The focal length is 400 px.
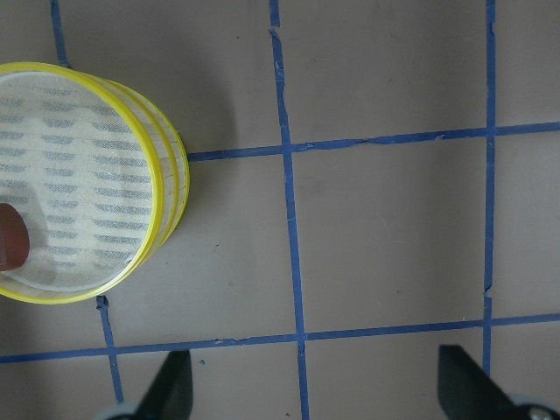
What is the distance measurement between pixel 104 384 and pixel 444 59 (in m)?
0.585

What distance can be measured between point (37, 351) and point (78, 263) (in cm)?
20.6

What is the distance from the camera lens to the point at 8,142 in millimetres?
393

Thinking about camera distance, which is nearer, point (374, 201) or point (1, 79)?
point (1, 79)

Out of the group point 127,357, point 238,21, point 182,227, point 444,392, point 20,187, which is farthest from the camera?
point 127,357

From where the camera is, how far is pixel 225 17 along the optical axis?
449 millimetres

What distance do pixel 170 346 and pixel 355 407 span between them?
0.259 metres

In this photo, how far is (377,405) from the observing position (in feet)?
1.771

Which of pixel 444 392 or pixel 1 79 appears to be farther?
pixel 1 79

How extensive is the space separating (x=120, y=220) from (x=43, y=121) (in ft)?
0.391

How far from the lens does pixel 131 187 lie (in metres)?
0.399

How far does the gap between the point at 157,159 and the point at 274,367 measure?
319 mm

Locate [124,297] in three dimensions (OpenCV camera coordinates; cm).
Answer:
(-20.3, 11.5, 51.2)

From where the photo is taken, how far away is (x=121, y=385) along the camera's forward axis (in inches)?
21.04

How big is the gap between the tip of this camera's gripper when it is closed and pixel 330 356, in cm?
39.4

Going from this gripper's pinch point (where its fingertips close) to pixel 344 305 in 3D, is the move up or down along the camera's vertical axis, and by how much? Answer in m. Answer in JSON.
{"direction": "down", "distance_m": 0.065}

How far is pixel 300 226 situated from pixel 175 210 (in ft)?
0.493

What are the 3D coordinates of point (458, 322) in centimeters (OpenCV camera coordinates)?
(22.1, 14.8, 51.7)

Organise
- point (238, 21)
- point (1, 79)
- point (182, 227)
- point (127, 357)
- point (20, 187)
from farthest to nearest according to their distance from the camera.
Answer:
point (127, 357) > point (182, 227) > point (238, 21) > point (20, 187) > point (1, 79)

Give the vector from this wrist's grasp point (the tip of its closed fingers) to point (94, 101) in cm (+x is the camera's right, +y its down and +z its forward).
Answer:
(-19.1, -15.9, 22.1)

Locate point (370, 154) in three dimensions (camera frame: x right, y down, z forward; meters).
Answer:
(0.100, -0.062, 0.473)

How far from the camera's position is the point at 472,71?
45.6cm

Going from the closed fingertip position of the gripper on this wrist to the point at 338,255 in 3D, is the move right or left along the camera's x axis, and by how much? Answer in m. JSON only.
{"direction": "right", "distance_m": 0.054}

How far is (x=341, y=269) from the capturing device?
0.504 metres

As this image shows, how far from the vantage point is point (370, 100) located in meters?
0.461

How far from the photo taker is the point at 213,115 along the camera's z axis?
0.470 meters
